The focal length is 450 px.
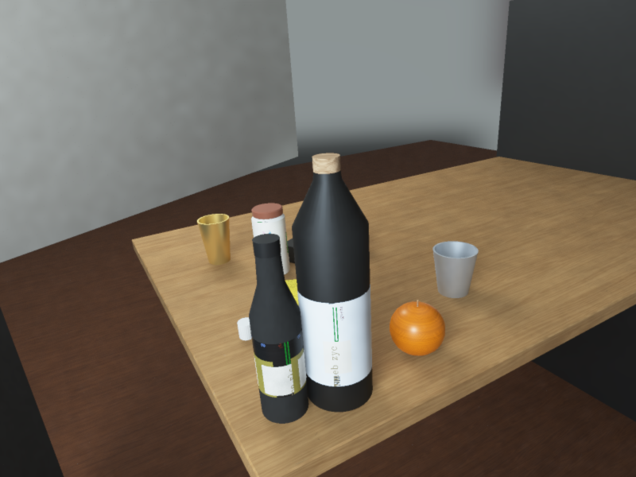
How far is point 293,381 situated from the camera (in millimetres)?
530

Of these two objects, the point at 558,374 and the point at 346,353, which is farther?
the point at 558,374

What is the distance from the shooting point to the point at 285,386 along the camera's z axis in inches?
20.75

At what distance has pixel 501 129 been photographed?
1.754 meters

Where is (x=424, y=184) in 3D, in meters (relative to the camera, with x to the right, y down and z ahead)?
(0.350, -0.177, 1.485)

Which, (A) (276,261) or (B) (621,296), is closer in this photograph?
(A) (276,261)

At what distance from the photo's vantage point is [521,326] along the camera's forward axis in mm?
704

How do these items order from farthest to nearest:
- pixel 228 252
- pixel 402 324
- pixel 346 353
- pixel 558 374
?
1. pixel 558 374
2. pixel 228 252
3. pixel 402 324
4. pixel 346 353

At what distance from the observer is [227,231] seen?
3.217ft

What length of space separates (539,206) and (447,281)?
1.944 ft

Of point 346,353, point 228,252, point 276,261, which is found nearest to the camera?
point 276,261

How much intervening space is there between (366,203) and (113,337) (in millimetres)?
1620

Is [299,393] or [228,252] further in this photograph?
[228,252]

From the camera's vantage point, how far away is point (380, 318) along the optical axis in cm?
75.1

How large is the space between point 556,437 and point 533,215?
0.858 meters

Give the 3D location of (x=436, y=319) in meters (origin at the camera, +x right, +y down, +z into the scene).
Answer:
(0.164, 0.113, 0.625)

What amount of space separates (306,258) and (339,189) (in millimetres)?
83

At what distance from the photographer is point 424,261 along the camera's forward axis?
941 millimetres

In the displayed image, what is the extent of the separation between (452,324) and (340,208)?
13.88 inches

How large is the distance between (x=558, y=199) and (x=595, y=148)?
352 mm

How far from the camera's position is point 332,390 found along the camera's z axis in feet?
1.796

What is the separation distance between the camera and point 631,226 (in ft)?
3.438

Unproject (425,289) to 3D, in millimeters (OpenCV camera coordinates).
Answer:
(199, 95, 831)
